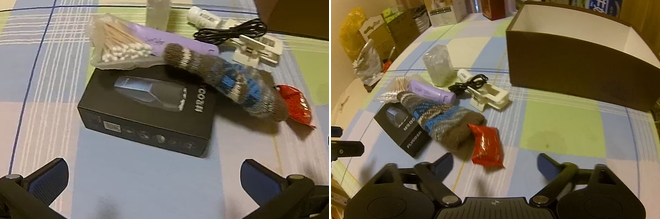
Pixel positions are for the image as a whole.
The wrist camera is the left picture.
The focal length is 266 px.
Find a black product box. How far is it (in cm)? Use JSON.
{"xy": [149, 112], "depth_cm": 24.1}
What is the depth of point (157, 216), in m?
0.233
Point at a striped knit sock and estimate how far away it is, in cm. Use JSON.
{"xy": [226, 81], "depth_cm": 24.0}
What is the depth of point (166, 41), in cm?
30.1
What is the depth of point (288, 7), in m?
0.332
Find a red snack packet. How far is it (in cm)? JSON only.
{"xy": [298, 103], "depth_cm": 27.0}
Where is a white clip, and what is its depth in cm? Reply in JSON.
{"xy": [260, 47], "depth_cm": 31.2}
